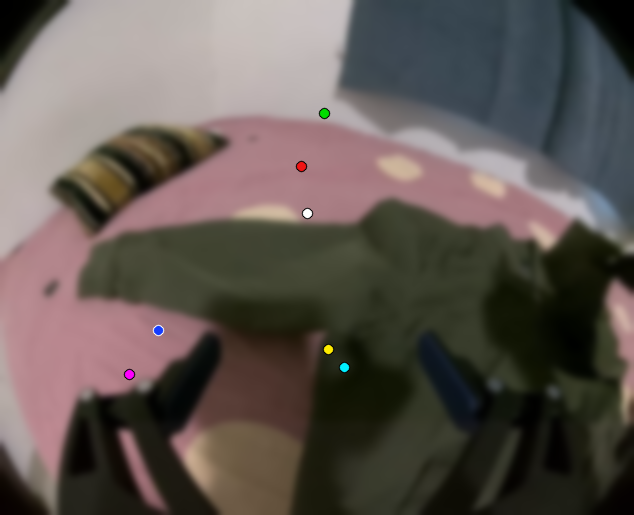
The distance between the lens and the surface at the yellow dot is 18.9 centimetres.
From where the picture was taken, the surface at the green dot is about 74.2 centimetres away.
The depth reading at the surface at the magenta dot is 14.6 centimetres.
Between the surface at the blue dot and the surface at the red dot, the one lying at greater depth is the surface at the red dot.
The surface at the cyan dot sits 17.6 centimetres from the camera.
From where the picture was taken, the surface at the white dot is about 33.0 centimetres away.
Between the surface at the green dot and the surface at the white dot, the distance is 62.1 centimetres.
